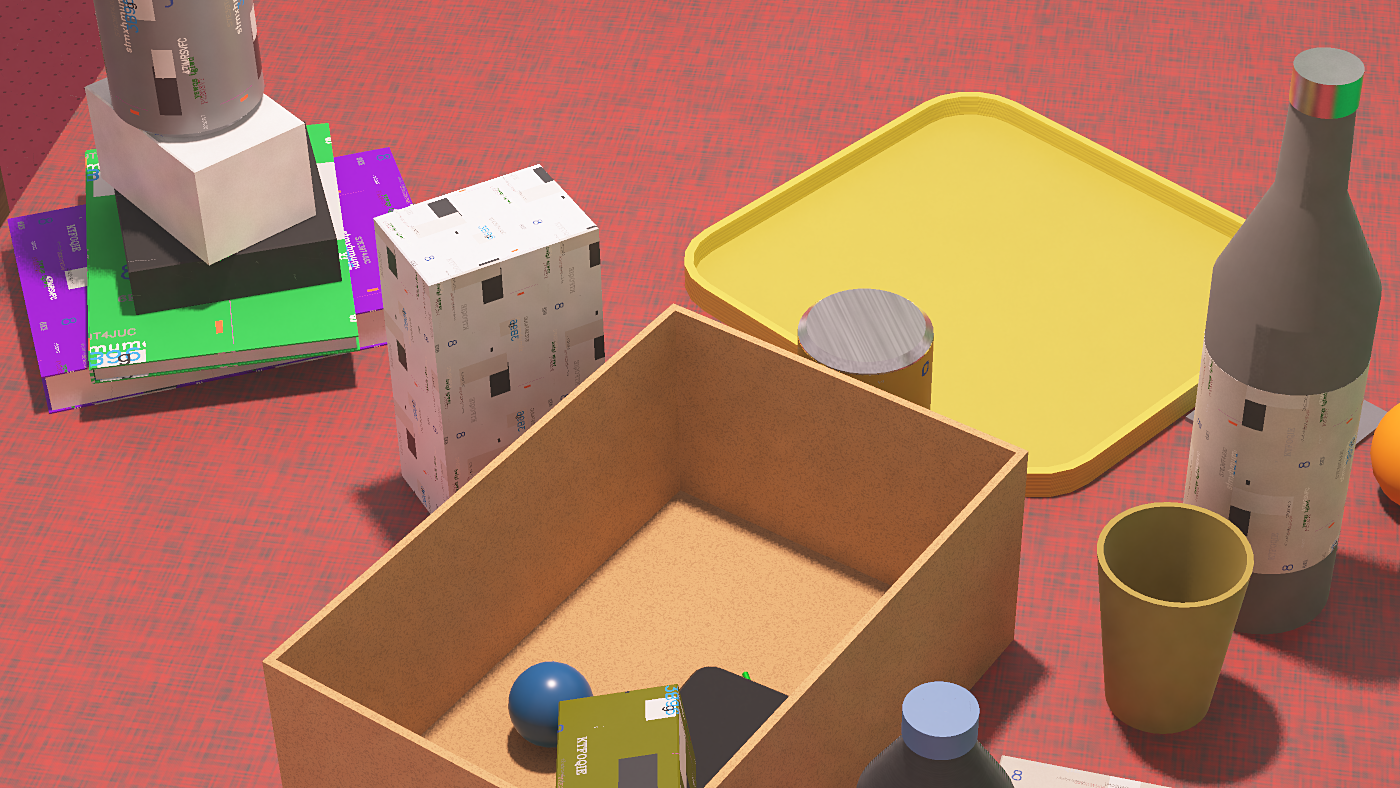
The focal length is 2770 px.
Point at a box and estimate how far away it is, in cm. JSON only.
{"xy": [210, 175], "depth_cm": 145.2}
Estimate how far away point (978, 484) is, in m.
1.298
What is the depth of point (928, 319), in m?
1.350
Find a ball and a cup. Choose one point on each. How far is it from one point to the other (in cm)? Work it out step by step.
Ball: pixel (544, 699), depth ~ 126.8 cm
Cup: pixel (1160, 637), depth ~ 124.8 cm
Difference in the image plane ~ 28.0 cm
Depth difference = 126.8 - 124.8 = 2.0 cm
Total distance = sqrt(difference in the image plane**2 + depth difference**2) = sqrt(28.0**2 + 2.0**2) = 28.1 cm
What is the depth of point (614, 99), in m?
1.722
